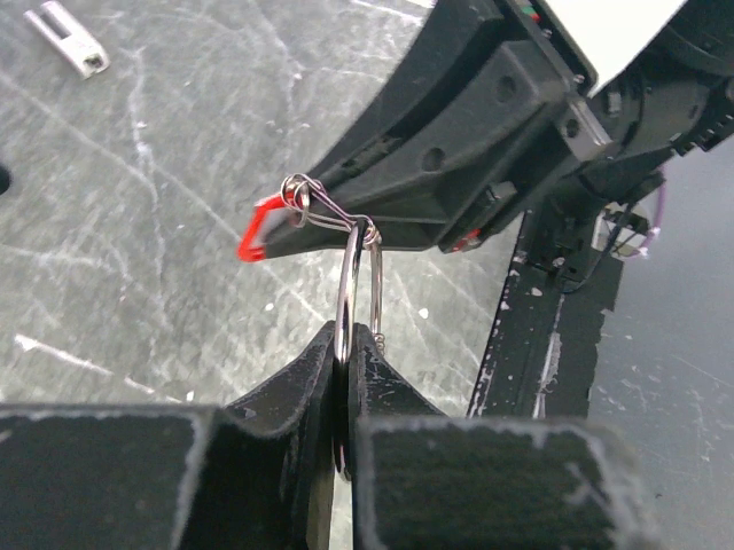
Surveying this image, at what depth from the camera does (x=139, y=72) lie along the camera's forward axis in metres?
0.536

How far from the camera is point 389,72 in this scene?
22.75 inches

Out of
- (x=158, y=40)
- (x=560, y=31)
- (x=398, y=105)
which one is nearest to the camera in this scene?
(x=560, y=31)

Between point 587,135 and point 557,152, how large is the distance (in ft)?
0.064

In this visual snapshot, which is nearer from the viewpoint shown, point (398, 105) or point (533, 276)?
point (398, 105)

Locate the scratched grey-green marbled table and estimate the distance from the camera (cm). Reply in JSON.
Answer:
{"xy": [139, 288], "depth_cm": 45.0}

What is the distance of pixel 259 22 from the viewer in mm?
583

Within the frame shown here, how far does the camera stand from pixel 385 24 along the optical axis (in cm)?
60.6

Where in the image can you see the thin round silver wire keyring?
[346,282]

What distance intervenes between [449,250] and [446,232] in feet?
0.041

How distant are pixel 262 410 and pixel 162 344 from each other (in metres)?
0.404

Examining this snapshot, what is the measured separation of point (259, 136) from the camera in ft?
1.719

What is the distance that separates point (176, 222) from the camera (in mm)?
477

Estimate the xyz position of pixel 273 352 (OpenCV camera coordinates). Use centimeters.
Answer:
(-9.1, 7.3, 44.3)

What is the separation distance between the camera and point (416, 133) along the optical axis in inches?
6.53

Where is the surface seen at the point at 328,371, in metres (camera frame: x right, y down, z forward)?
(-0.008, 0.021, 0.099)

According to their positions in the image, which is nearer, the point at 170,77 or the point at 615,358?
the point at 615,358

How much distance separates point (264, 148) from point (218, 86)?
0.105m

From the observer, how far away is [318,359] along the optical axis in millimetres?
106
